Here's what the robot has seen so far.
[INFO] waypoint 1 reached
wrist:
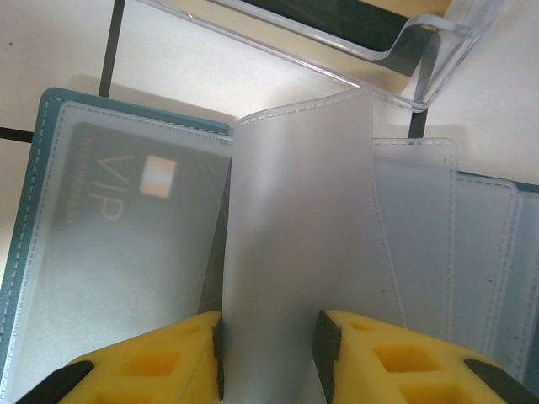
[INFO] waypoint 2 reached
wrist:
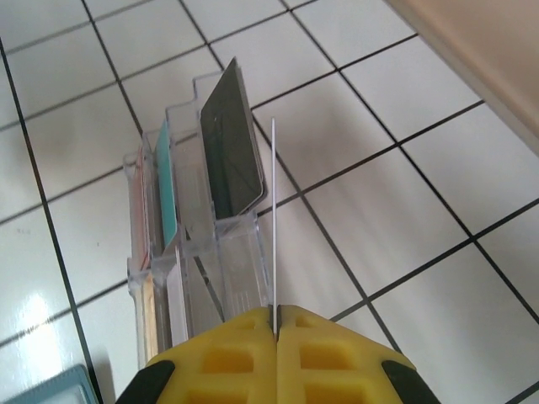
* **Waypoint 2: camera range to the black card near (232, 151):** 0.185 metres
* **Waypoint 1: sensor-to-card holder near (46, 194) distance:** 0.099 metres
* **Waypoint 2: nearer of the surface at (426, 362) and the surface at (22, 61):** the surface at (426, 362)
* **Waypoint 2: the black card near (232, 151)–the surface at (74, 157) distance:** 0.200 metres
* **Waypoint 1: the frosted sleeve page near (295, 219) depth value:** 0.085 metres
